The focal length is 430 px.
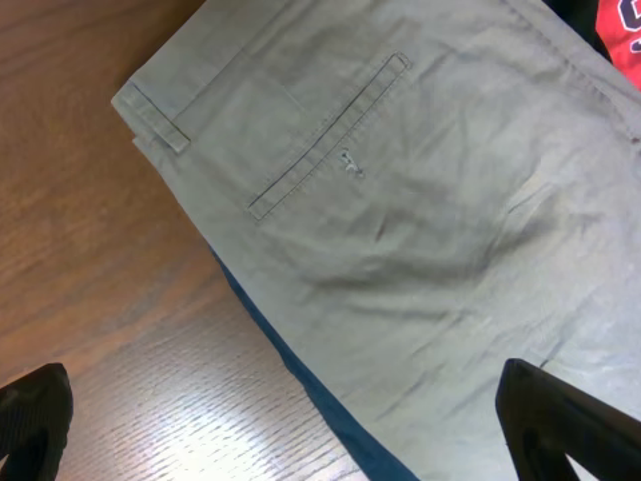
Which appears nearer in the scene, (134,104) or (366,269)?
(134,104)

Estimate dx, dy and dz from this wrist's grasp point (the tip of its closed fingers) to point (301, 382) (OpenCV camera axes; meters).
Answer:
(-0.005, 0.066, 0.212)

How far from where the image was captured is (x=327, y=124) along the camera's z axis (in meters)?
0.273

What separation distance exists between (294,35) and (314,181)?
0.090 m

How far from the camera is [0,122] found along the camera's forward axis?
256 mm

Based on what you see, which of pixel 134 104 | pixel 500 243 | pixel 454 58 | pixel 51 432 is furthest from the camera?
pixel 500 243

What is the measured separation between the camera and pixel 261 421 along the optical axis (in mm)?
305

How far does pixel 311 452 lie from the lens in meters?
0.315

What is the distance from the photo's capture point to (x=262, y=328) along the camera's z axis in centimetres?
29.5

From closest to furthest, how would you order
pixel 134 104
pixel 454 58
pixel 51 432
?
pixel 51 432
pixel 134 104
pixel 454 58

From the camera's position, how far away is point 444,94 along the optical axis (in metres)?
0.281

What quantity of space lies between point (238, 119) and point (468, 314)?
0.198 meters

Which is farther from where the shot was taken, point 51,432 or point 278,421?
point 278,421

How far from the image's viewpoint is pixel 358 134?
278mm

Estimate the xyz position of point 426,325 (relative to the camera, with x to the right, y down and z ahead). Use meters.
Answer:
(0.070, 0.056, 0.295)

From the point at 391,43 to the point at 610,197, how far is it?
0.177 m

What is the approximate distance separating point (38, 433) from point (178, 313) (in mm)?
211

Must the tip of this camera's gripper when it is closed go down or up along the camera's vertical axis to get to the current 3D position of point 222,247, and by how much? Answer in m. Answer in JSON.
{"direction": "up", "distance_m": 0.030}

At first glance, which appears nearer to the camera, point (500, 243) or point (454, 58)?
point (454, 58)

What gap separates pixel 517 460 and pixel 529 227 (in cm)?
23.8

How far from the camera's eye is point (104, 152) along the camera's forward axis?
27.2 cm

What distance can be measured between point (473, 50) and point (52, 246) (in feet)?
0.972

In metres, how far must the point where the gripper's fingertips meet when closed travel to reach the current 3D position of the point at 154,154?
0.201

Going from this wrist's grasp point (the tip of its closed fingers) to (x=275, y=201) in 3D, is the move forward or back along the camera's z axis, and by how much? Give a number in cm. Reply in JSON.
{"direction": "forward", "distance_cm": 17.7}

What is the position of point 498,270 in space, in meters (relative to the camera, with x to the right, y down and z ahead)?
(0.118, 0.020, 0.301)

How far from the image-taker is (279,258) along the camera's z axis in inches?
10.78

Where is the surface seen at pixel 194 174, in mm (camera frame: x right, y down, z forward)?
(-77, -40, 259)
